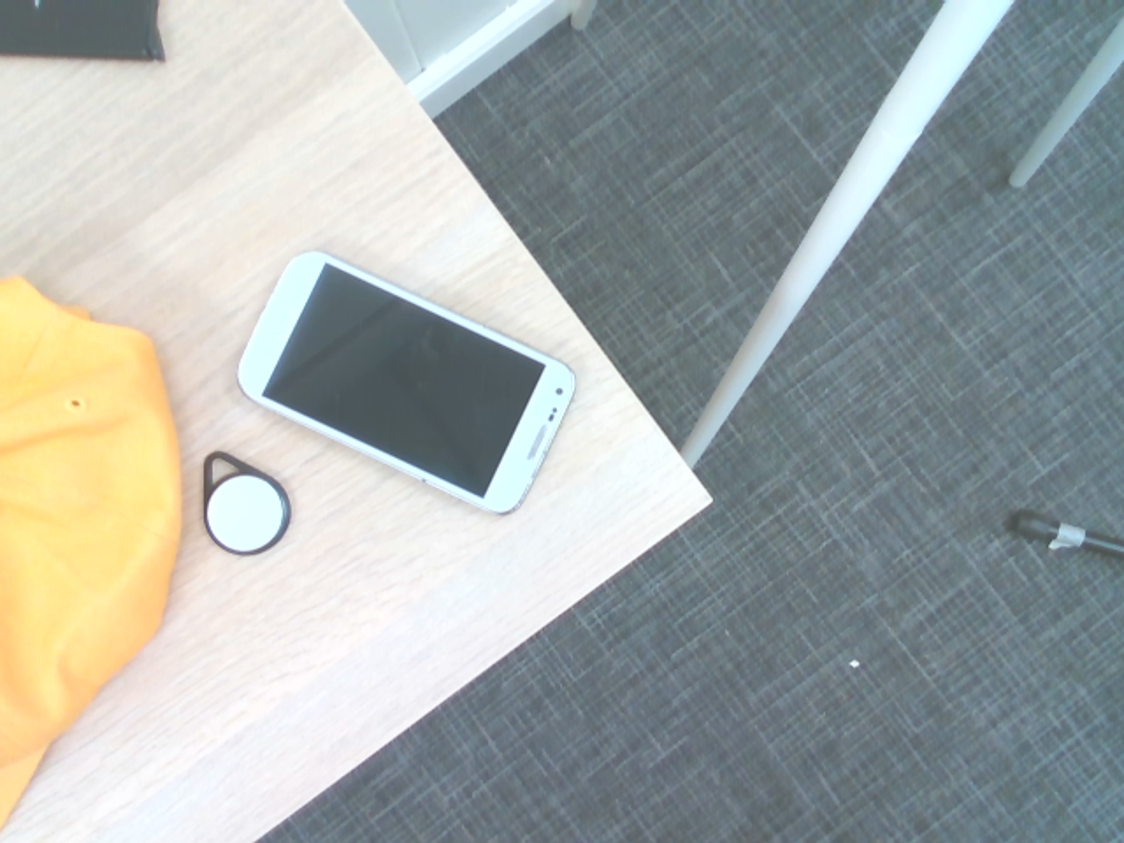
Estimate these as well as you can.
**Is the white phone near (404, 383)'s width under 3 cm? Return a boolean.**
False

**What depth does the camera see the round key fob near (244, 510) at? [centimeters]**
44.6 cm.

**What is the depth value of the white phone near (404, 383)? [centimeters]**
44.4 cm.

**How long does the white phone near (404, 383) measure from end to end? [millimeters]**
133 mm.

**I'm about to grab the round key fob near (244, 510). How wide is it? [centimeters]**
3.5 cm.

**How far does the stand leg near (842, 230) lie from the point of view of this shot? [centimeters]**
58.0 cm.

